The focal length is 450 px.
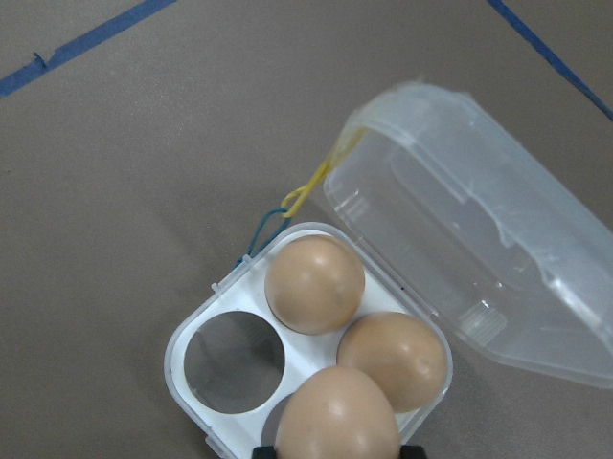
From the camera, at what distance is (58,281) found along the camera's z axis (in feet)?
0.709

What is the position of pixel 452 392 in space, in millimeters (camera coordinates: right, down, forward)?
(76, 84, 234)

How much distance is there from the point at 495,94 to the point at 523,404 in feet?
0.627

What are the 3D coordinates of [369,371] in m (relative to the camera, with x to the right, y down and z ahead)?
(0.026, 0.059, 0.189)

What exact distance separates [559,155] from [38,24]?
1.065 ft

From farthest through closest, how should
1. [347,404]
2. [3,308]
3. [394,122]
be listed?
1. [3,308]
2. [347,404]
3. [394,122]

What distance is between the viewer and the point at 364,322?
0.658ft

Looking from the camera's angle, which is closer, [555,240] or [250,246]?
[555,240]

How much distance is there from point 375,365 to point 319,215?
0.091m

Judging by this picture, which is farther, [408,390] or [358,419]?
[408,390]

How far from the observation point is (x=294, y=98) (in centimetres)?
26.5

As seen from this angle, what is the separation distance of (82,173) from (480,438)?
248 mm

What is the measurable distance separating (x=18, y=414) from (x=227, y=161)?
0.156m

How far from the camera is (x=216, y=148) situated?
0.248m

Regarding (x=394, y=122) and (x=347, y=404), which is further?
(x=347, y=404)

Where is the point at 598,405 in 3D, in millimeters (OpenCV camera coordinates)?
(162, 97, 246)

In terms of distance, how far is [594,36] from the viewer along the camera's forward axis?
323mm

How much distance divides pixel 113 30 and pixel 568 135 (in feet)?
0.957

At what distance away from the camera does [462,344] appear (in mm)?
241

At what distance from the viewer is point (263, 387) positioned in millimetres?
212

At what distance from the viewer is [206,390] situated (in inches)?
8.25

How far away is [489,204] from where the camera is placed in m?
0.123

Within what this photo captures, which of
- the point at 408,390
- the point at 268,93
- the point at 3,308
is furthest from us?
the point at 268,93
